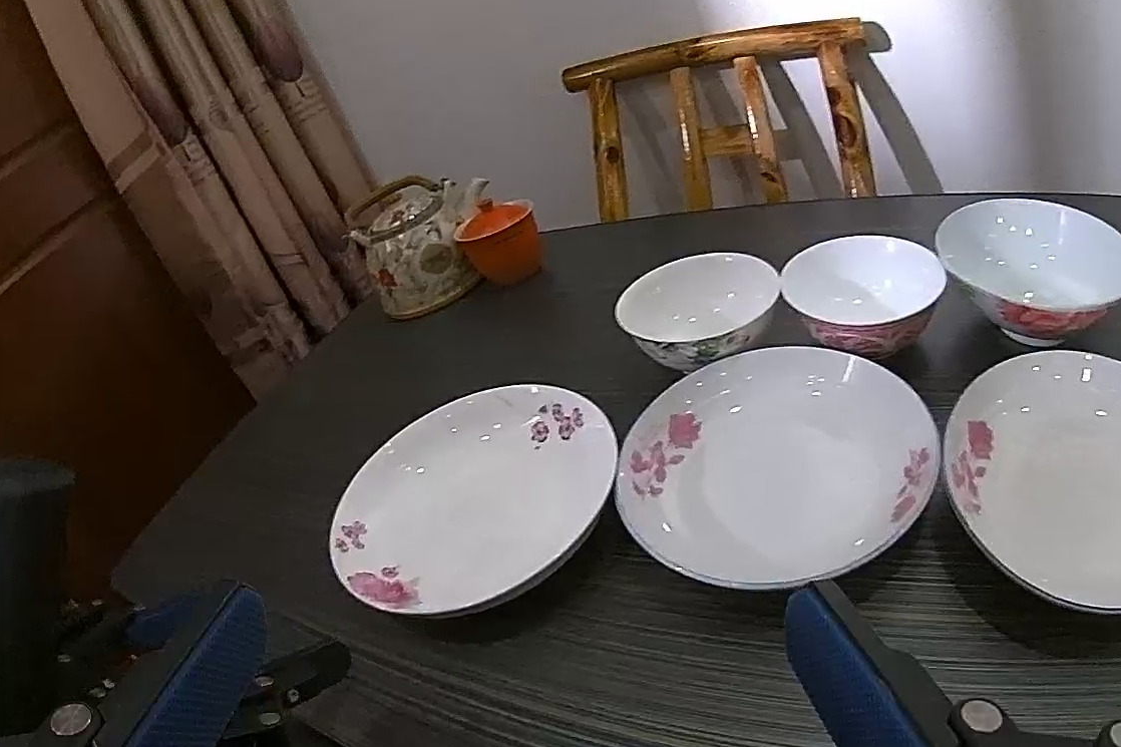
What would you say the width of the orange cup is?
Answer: roughly 7.6 centimetres
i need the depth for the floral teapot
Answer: roughly 61.7 centimetres
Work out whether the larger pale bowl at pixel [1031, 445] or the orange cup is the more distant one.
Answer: the orange cup
